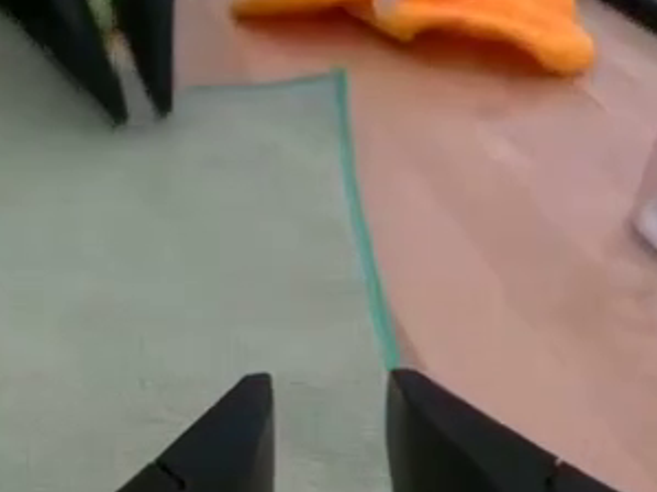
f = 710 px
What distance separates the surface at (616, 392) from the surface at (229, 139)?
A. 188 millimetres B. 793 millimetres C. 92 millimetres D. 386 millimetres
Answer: A
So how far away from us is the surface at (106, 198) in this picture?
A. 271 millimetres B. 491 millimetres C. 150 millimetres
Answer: A
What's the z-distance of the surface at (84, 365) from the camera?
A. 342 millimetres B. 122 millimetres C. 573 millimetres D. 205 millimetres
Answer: D
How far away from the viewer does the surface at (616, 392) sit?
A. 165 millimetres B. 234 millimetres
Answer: B
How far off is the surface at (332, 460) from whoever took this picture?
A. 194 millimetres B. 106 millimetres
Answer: A
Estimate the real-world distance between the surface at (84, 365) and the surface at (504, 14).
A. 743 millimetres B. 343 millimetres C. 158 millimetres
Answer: B
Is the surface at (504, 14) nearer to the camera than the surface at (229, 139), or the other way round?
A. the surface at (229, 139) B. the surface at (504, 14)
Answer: A
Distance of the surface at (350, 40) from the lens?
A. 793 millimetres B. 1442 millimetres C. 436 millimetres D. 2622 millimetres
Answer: C
